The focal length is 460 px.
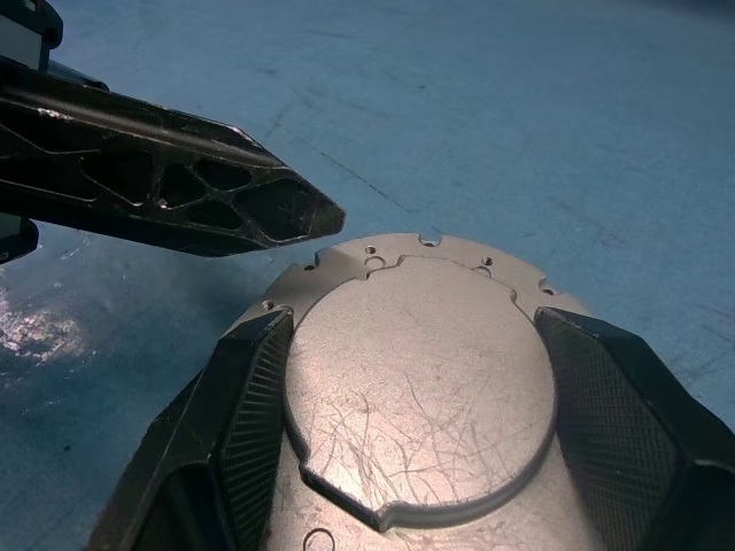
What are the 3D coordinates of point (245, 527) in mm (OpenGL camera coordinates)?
(-19, -39, -71)

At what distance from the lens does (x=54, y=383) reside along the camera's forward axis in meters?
0.14

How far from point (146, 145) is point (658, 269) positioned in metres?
0.18

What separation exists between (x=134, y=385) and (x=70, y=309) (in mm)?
42

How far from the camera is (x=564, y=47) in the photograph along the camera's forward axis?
0.952 feet

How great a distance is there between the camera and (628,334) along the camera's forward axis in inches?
3.27

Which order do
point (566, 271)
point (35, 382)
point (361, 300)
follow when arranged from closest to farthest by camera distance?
1. point (361, 300)
2. point (35, 382)
3. point (566, 271)

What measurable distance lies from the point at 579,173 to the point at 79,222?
0.20 meters

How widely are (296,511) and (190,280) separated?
10.6 cm

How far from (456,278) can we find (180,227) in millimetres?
65

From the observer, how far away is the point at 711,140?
0.23m

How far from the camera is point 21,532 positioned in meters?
0.11

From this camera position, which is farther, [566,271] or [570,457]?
[566,271]

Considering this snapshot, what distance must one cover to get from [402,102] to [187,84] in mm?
120

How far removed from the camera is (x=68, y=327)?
5.92 inches

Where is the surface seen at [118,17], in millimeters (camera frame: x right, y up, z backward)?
(-166, 177, -304)

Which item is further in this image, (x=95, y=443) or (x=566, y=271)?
(x=566, y=271)

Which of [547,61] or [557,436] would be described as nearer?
[557,436]

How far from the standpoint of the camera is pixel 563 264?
0.567 feet

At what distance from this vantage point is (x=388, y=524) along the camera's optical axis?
0.08 meters

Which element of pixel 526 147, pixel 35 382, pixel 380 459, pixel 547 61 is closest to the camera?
pixel 380 459

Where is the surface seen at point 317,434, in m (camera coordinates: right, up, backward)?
(-0.009, -0.030, -0.087)

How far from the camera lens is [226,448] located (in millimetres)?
64
